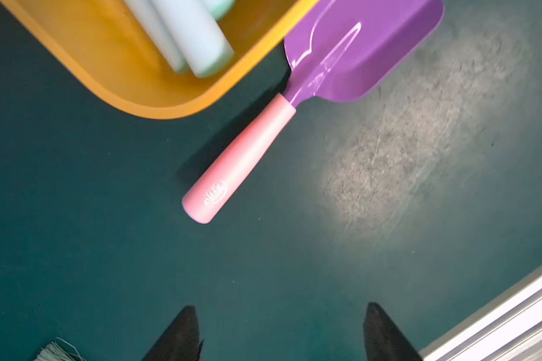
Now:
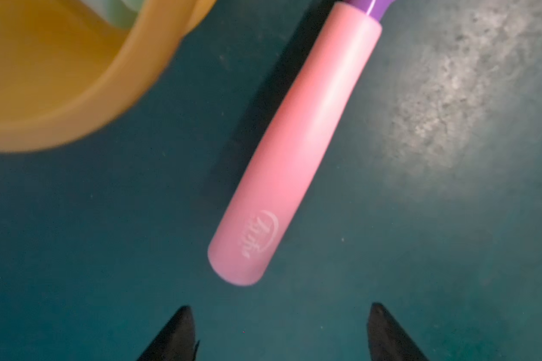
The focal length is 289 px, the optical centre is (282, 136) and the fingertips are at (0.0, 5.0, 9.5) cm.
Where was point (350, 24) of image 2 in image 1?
[281, 104]
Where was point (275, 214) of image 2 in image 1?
[227, 184]
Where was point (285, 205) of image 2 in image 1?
[233, 181]
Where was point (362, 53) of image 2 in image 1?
[284, 119]
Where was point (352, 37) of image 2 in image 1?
[281, 110]
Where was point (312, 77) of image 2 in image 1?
[260, 123]
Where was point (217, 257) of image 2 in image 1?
[188, 203]
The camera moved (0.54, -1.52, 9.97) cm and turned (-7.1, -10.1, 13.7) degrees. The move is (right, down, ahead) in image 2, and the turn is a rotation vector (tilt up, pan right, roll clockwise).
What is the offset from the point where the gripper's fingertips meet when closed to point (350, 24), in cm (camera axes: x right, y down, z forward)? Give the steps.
Same point in image 1: (281, 104)
Lens distortion: small
Without the rotation = (281, 104) rotated by (7.1, 10.1, -13.7) degrees = (320, 62)
Disparity in y = 62 − 24 = 38 px
Pixels from centre = 62 − 136 = -74 px
Depth = (focal length × move down − pixels from centre × move ahead) ÷ disparity = (289 × (-1.52) − (-74) × 9.97) ÷ 38 = (-439.28 − (-737.78)) ÷ 38 = 298.5 ÷ 38 = 7.9 cm
Right of the camera ≈ 1.9 cm
Down from the camera ≈ -2.9 cm
Offset = (right, down, depth) − fingertips = (1.9, -2.9, 7.9) − (0.0, 5.0, 9.5) = (1.9, -7.9, -1.6) cm
Would the fingertips close on that exact spot? no
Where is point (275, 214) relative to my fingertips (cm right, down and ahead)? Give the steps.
Same point in image 1: (227, 184)
Lens distortion: small
Without the rotation = (227, 184) rotated by (7.1, 10.1, -13.7) degrees = (287, 153)
Disparity in y = 153 − 214 = -61 px
Pixels from centre = 153 − 136 = 17 px
Depth = (focal length × move down − pixels from centre × move ahead) ÷ disparity = (289 × (-1.52) − 17 × 9.97) ÷ (-61) = (-439.28 − 169.49) ÷ (-61) = -608.77 ÷ (-61) = 10.0 cm
Right of the camera ≈ -0.2 cm
Down from the camera ≈ 2.5 cm
Offset = (right, down, depth) − fingertips = (-0.2, 2.5, 10.0) − (0.0, 5.0, 9.5) = (-0.2, -2.5, 0.5) cm
Would the fingertips close on that exact spot? no
